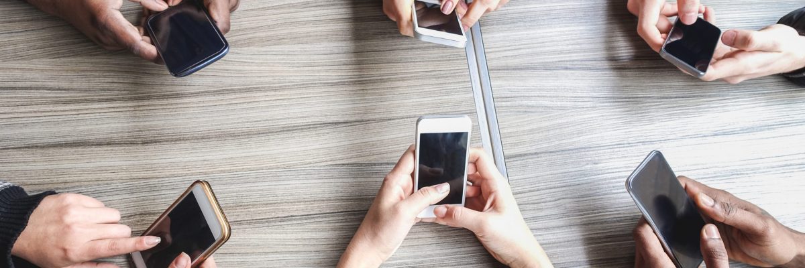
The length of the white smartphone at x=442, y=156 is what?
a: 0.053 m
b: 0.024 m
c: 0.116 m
c: 0.116 m
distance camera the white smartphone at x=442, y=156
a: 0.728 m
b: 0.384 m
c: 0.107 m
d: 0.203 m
a: 0.728 m
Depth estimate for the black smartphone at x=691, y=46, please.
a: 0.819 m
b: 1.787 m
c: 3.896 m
a: 0.819 m
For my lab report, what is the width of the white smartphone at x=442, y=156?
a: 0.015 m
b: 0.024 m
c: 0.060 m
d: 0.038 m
c: 0.060 m
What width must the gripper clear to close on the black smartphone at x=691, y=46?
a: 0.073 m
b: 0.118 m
a: 0.073 m
